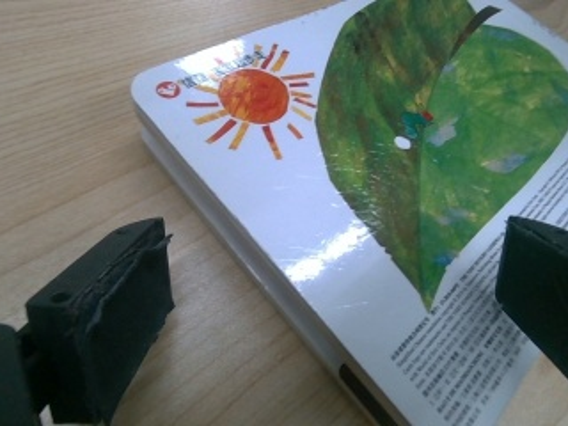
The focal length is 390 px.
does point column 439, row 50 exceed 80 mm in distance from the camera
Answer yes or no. yes
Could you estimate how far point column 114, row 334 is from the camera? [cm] 6.8
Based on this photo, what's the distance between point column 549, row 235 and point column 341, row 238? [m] 0.043
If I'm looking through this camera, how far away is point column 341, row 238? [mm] 92
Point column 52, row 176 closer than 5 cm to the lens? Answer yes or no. no
